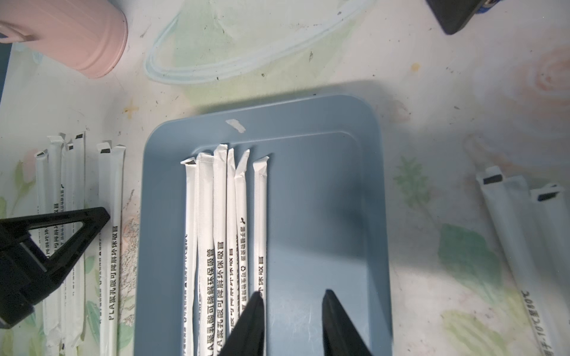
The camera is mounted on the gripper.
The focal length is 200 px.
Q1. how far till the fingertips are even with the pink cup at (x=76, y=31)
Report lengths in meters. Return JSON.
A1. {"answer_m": 0.191}

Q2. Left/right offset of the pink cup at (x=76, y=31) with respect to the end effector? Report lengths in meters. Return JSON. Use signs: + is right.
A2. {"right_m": -0.224}

